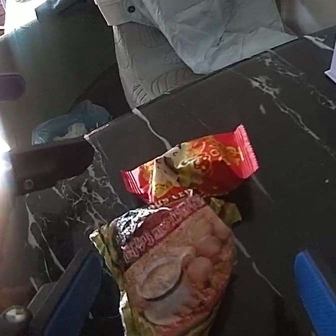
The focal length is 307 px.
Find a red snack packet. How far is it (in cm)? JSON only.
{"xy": [200, 167], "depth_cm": 16.8}
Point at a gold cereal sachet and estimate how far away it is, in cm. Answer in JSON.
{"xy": [175, 289], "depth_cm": 10.6}
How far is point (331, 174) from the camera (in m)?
0.18
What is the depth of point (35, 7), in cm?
71.2
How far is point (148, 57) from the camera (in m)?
0.67
